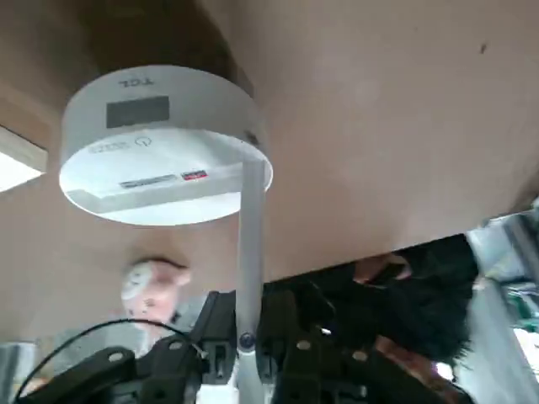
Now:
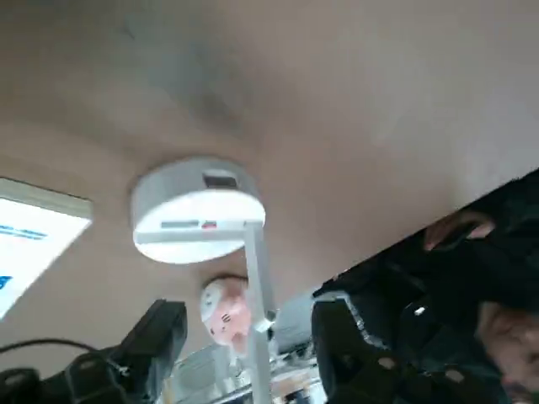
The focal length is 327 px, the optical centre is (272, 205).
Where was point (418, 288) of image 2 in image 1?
[331, 308]
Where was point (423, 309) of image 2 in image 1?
[328, 331]
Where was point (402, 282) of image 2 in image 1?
[318, 301]
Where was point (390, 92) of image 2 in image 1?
[375, 140]
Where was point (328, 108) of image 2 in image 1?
[319, 137]
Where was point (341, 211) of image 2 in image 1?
[292, 228]
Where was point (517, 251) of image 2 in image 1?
[420, 298]
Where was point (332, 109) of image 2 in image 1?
[321, 139]
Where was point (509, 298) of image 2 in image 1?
[403, 337]
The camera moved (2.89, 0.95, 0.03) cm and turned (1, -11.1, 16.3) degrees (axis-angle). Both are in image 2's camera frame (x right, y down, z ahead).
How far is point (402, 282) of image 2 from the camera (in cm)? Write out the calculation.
Match in image 1: (318, 301)
Lens distortion: small
Without the rotation = (318, 301) rotated by (-1, 11.1, -16.3) degrees = (413, 286)
Disparity in x = 413 - 402 = 11 px
Pixels from centre = 413 - 272 = 141 px
Depth = (focal length * move right - pixels from centre * move ahead) / disparity = (327 * 2.89 - 141 * 0.03) / 11 = (945.03 - 4.23) / 11 = 940.8 / 11 = 85.5 cm
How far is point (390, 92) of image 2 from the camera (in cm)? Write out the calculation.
Match in image 1: (375, 140)
Lens distortion: small
Without the rotation = (375, 140) rotated by (-1, 11.1, -16.3) degrees = (424, 103)
Disparity in x = 424 - 390 = 34 px
Pixels from centre = 424 - 272 = 152 px
Depth = (focal length * move right - pixels from centre * move ahead) / disparity = (327 * 2.89 - 152 * 0.03) / 34 = (945.03 - 4.56) / 34 = 940.47 / 34 = 27.7 cm
